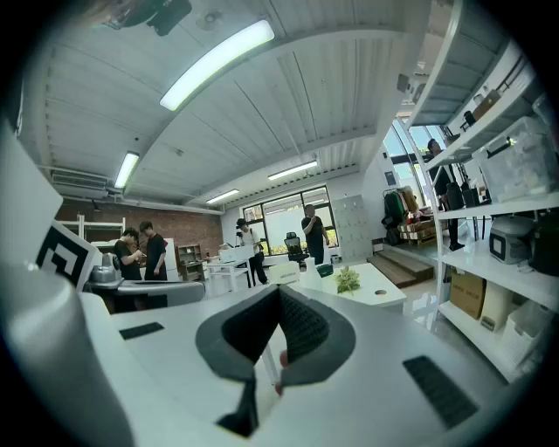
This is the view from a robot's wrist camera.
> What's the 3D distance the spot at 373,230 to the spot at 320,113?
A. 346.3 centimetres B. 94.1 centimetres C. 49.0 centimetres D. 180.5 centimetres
A
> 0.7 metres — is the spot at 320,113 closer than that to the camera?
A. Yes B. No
B
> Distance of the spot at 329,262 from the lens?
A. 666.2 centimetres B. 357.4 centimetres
B
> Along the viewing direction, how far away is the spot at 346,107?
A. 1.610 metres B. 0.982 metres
A
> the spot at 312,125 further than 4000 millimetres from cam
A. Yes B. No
B
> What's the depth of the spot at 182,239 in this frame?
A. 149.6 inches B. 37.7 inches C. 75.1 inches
A
